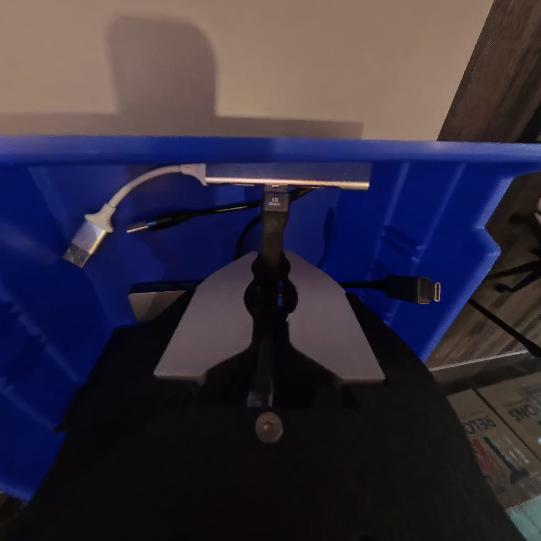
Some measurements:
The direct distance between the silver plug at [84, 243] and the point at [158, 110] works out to 3.4 in.
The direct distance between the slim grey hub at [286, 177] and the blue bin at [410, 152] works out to 2.2 in.
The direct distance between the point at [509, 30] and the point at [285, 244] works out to 50.0 in.
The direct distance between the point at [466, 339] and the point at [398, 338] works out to 106.1 in.
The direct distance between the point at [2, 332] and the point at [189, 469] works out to 4.8 in.
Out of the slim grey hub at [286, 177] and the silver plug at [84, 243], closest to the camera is the slim grey hub.
